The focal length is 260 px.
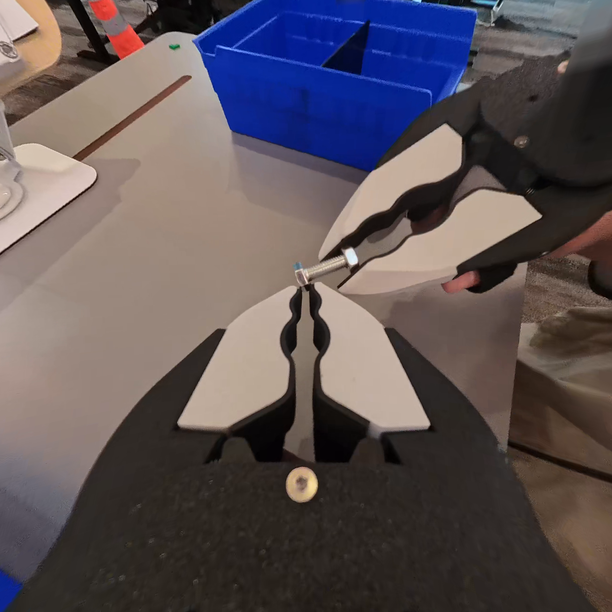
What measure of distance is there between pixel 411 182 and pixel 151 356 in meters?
0.244

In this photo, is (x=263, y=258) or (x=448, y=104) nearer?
(x=448, y=104)

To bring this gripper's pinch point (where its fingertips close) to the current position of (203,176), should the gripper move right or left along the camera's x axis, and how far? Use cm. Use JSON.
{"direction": "left", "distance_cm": 13.6}

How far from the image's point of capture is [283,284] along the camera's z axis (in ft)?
0.866

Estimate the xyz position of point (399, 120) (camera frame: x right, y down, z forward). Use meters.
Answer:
(0.097, -0.192, 0.266)

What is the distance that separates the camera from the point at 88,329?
0.246m

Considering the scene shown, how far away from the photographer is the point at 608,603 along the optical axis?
159mm

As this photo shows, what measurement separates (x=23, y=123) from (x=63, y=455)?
53.3 centimetres

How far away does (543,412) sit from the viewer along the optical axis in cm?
25.1

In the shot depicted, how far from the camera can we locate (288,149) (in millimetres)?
366

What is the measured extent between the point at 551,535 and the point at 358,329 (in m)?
0.257

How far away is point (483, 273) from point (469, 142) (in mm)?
66

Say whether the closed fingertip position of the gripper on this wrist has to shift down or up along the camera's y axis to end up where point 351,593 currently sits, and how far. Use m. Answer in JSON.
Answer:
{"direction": "down", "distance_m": 0.051}

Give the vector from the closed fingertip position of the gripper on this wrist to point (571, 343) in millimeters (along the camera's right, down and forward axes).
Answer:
(302, 52, 147)

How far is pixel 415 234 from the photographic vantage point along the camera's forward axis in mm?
123

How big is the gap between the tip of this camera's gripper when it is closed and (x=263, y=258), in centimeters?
15.0

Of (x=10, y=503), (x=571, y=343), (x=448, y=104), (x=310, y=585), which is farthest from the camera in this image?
(x=571, y=343)

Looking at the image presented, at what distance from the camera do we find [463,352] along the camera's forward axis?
22.7cm

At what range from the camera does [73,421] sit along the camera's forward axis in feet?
0.685

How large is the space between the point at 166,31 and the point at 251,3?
9.904 ft

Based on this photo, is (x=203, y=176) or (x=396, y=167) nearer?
(x=396, y=167)

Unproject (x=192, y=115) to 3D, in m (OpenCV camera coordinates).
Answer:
(-0.182, -0.305, 0.411)

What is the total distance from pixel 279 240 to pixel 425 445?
260 millimetres

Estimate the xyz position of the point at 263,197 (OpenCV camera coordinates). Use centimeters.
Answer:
(-5.3, -13.7, 32.3)

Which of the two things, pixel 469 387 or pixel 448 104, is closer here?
pixel 448 104

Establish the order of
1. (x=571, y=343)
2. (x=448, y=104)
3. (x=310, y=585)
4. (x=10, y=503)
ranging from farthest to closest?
(x=571, y=343)
(x=10, y=503)
(x=448, y=104)
(x=310, y=585)

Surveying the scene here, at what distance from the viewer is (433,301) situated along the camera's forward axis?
25.0 cm
